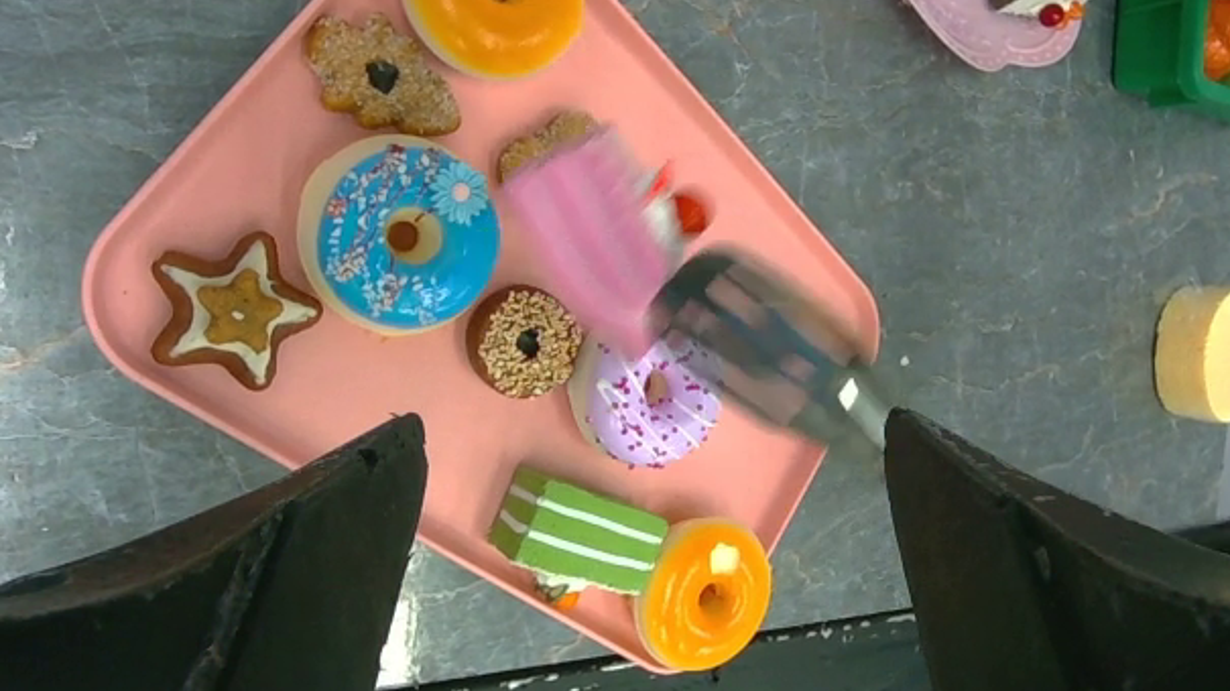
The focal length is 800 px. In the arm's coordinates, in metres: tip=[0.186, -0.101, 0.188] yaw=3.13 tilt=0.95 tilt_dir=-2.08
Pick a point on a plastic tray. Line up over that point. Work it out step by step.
Plastic tray: at (232, 181)
Where the gripper would land: (391, 357)
Offset right in the image ~ -0.051 m
Offset up in the image ~ 0.061 m
Image right, in the arm's axes = (cos(yaw), sin(yaw)) = (cos(3.13), sin(3.13)) = (-1.000, 0.012)
Image up, in the arm's axes = (-sin(yaw), cos(yaw)) = (-0.012, -1.000)
Move = offset right * image right + offset up * image up = -0.051 * (-1.000, 0.012) + 0.061 * (-0.012, -1.000) = (0.050, -0.062) m
Goal = tip + move = (0.186, -0.101) + (0.050, -0.062) = (0.236, -0.163) m
Length of the move = sqrt(0.050**2 + (-0.062)**2) = 0.080 m
Lined up before moving (within 0.02 m)? 0.080 >= 0.02, so no
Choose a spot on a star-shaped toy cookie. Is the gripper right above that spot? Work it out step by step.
Star-shaped toy cookie: at (236, 307)
Where the gripper would land: (391, 357)
Offset right in the image ~ -0.052 m
Offset up in the image ~ 0.020 m
Image right, in the arm's axes = (cos(yaw), sin(yaw)) = (cos(3.13), sin(3.13)) = (-1.000, 0.012)
Image up, in the arm's axes = (-sin(yaw), cos(yaw)) = (-0.012, -1.000)
Move = offset right * image right + offset up * image up = -0.052 * (-1.000, 0.012) + 0.020 * (-0.012, -1.000) = (0.052, -0.021) m
Goal = tip + move = (0.186, -0.101) + (0.052, -0.021) = (0.238, -0.122) m
Length of the move = sqrt(0.052**2 + (-0.021)**2) = 0.056 m
Lined up (within 0.02 m)? 0.056 >= 0.02, so no
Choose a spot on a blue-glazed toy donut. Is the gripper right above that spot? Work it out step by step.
Blue-glazed toy donut: at (399, 232)
Where the gripper would land: (391, 357)
Offset right in the image ~ 0.000 m
Offset up in the image ~ 0.046 m
Image right, in the arm's axes = (cos(yaw), sin(yaw)) = (cos(3.13), sin(3.13)) = (-1.000, 0.012)
Image up, in the arm's axes = (-sin(yaw), cos(yaw)) = (-0.012, -1.000)
Move = offset right * image right + offset up * image up = 0.000 * (-1.000, 0.012) + 0.046 * (-0.012, -1.000) = (-0.001, -0.046) m
Goal = tip + move = (0.186, -0.101) + (-0.001, -0.046) = (0.185, -0.147) m
Length of the move = sqrt((-0.001)**2 + (-0.046)**2) = 0.046 m
Lined up (within 0.02 m)? 0.046 >= 0.02, so no
